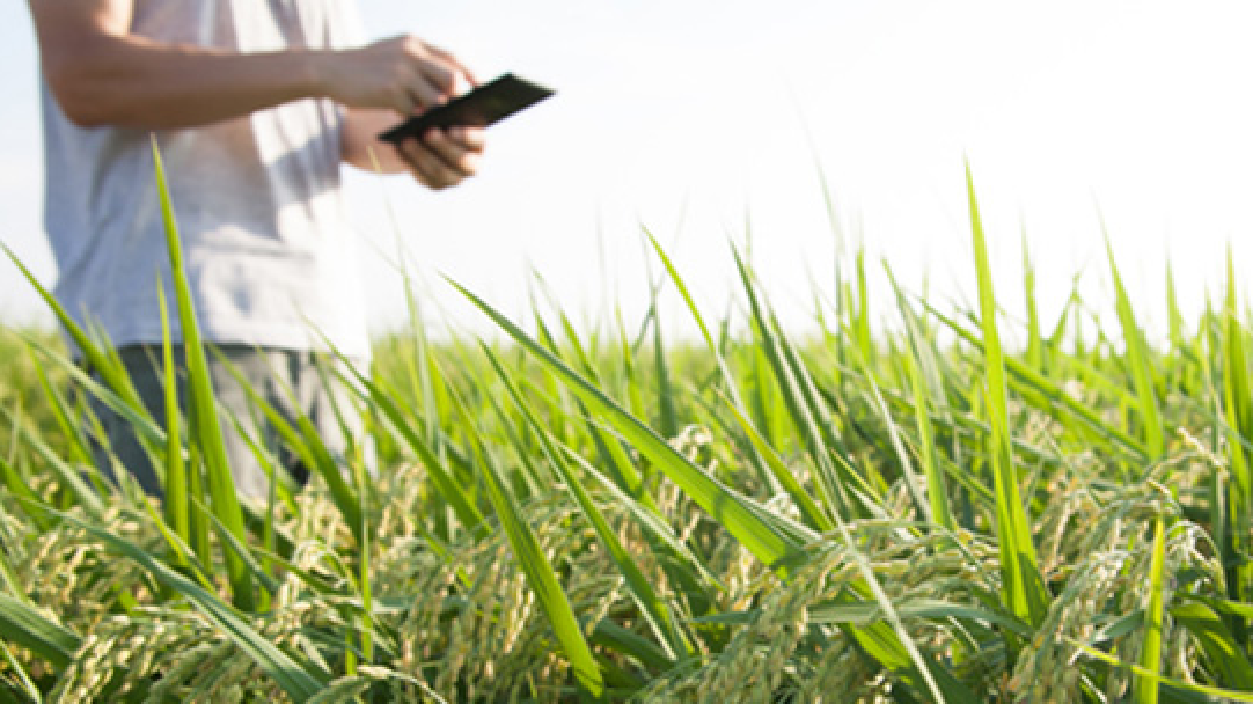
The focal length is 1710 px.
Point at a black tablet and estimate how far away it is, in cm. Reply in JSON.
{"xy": [473, 107], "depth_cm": 160.7}
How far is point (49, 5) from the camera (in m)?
1.639
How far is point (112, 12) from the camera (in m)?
1.631
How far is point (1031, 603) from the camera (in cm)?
97.8
